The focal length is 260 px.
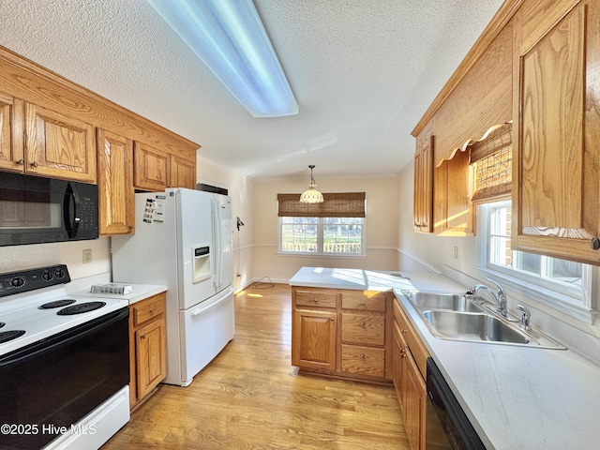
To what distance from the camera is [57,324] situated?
54.6 inches

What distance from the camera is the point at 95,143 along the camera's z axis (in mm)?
1840

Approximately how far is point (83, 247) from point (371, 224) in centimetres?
445

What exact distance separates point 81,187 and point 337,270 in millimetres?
2254

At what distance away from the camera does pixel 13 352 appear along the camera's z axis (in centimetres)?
119

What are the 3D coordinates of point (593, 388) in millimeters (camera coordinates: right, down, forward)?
(991, 551, 874)

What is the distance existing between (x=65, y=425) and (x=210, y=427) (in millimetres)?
814

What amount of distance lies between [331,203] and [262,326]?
110 inches

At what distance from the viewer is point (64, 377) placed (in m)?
1.41

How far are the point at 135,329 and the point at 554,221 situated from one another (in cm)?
239

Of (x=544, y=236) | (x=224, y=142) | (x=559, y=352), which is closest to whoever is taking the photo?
(x=544, y=236)

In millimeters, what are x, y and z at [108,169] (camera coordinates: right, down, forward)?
(-1435, -418, 1940)

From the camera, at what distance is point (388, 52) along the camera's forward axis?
4.31 ft

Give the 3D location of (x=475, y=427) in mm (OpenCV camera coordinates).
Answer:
(512, 591, 754)

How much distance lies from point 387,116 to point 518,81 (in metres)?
1.26

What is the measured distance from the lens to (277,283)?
18.1 feet

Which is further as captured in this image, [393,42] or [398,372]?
[398,372]

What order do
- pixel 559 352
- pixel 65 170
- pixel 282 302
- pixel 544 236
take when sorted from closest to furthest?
pixel 544 236, pixel 559 352, pixel 65 170, pixel 282 302

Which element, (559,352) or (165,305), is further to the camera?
(165,305)

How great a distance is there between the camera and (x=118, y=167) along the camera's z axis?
2025mm

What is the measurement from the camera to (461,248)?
2.21 m

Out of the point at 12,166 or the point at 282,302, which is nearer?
the point at 12,166

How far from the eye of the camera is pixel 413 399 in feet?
4.68
